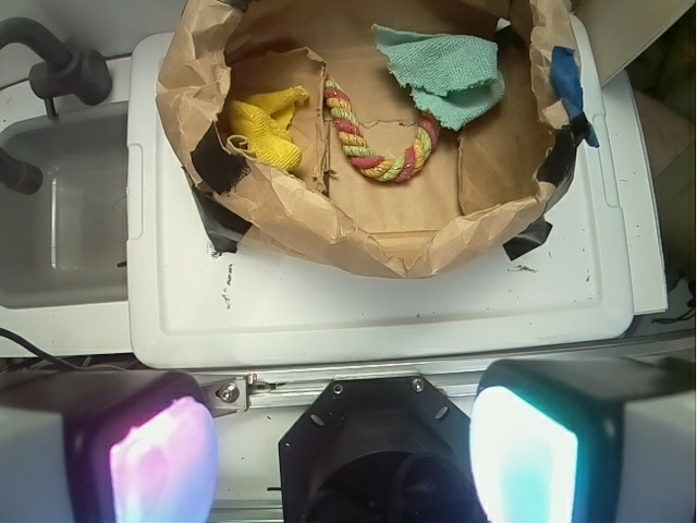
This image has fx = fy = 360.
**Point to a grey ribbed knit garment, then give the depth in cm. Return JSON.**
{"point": null, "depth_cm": null}

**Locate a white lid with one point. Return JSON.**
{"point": [380, 315]}

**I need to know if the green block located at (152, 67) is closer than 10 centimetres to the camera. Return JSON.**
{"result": null}

